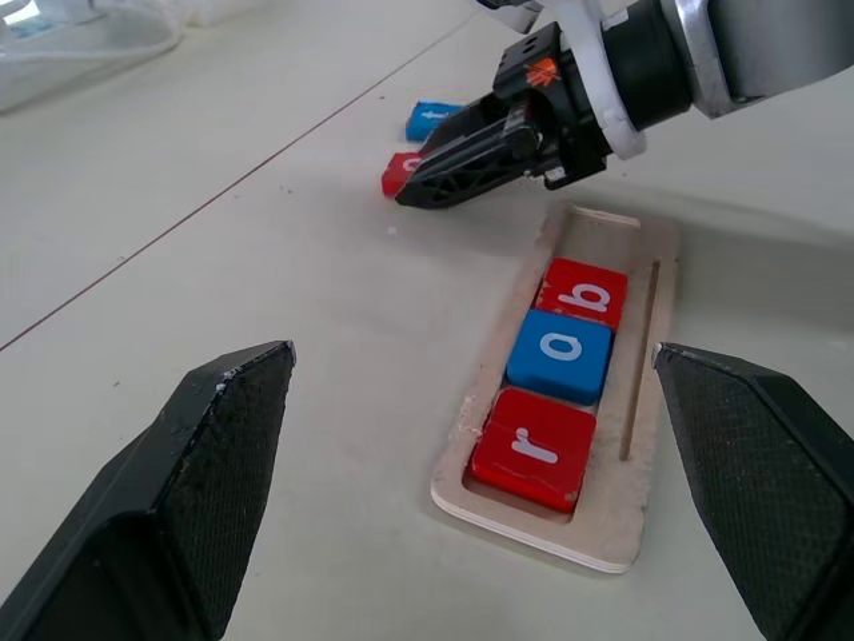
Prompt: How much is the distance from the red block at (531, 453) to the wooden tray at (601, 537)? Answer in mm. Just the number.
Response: 30

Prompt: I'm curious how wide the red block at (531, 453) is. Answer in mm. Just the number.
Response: 32

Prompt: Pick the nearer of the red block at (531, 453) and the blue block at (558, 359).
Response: red block

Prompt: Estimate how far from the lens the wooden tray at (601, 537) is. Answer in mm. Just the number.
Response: 149

